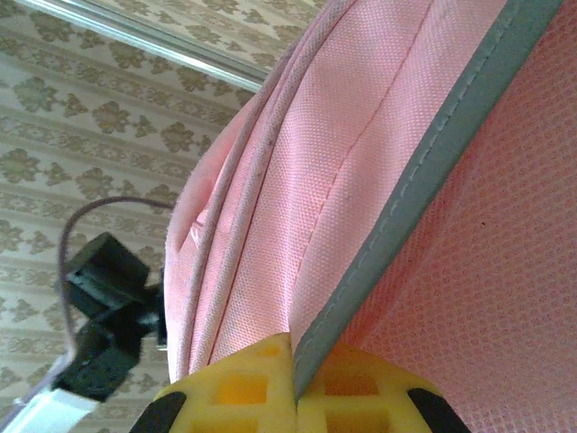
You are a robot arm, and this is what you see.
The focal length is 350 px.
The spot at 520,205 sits 101 mm from the camera.
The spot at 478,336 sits 107 mm from the camera.
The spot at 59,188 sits 702 mm from the camera.
